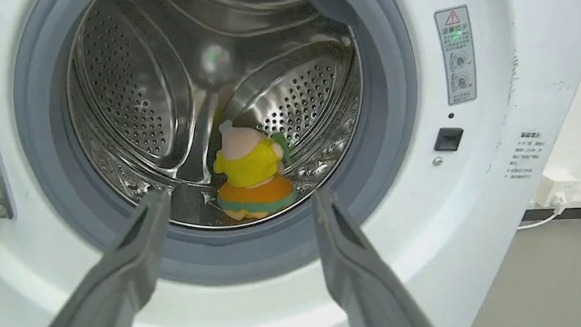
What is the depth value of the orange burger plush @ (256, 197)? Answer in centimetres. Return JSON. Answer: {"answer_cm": 60.5}
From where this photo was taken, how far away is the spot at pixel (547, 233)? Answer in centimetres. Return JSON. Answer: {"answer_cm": 109.3}
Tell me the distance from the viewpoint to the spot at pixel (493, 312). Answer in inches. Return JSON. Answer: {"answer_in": 31.5}
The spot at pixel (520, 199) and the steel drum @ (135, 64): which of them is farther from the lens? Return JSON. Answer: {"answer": "steel drum @ (135, 64)"}
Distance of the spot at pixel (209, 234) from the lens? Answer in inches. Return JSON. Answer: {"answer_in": 16.8}
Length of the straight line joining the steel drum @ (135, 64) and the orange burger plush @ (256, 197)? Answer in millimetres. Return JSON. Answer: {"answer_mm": 319}
